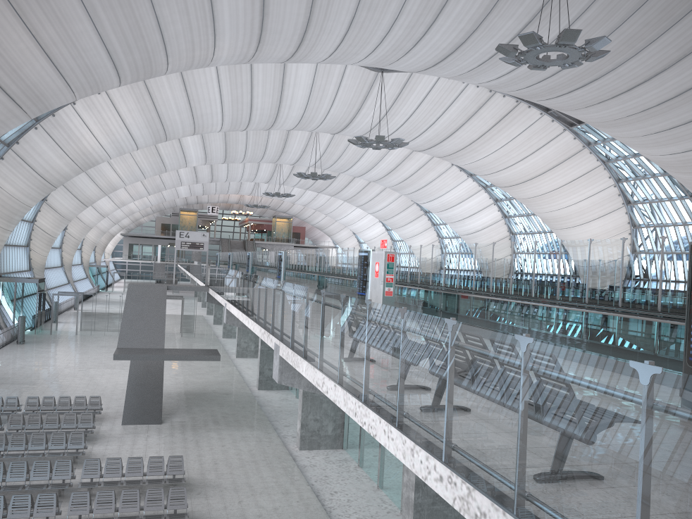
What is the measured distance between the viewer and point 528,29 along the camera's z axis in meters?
28.3

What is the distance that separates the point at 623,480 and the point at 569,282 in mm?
11021

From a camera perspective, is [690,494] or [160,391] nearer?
[690,494]

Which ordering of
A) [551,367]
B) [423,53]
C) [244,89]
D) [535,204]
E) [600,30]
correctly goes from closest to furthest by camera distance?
[551,367] → [600,30] → [423,53] → [244,89] → [535,204]

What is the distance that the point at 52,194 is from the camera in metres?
56.1

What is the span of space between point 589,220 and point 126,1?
41.3 m

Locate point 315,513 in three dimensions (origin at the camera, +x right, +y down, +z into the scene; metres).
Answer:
(-0.78, 6.49, 15.95)

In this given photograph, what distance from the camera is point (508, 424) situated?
12.3 feet

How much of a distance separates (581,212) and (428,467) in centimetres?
5104

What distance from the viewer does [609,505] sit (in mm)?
2885

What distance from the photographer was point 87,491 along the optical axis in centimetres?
1430

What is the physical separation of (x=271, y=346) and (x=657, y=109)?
2914 cm

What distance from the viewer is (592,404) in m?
3.03

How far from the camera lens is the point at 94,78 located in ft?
85.7

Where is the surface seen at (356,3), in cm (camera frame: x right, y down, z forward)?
(45, -1059, 2585)

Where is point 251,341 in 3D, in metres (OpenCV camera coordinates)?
(-6.16, 5.36, 40.94)

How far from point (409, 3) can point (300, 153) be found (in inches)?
1497

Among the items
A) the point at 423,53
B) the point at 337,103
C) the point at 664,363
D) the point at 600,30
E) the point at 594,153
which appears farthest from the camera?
the point at 594,153

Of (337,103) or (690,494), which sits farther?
(337,103)

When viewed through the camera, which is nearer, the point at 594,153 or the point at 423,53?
the point at 423,53

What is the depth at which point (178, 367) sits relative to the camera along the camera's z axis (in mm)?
35672

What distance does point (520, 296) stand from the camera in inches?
571

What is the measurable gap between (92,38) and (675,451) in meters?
25.4
